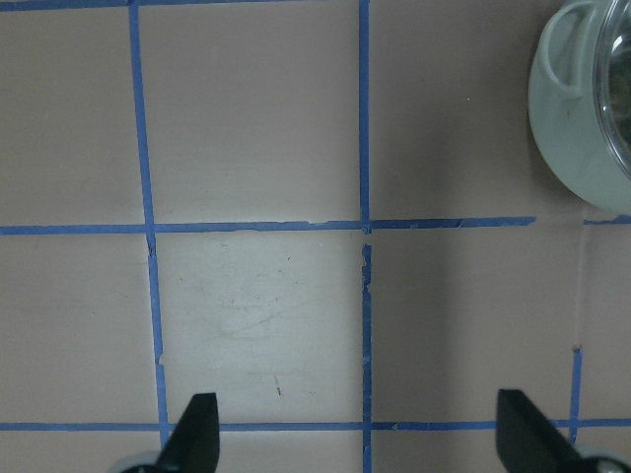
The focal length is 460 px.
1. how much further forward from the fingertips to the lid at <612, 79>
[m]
About 0.226 metres.
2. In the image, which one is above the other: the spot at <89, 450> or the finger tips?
The finger tips.
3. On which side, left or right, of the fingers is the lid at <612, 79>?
Right.
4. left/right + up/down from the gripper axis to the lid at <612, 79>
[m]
Right by 0.222 metres, up by 0.161 metres.
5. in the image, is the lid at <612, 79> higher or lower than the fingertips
Higher.
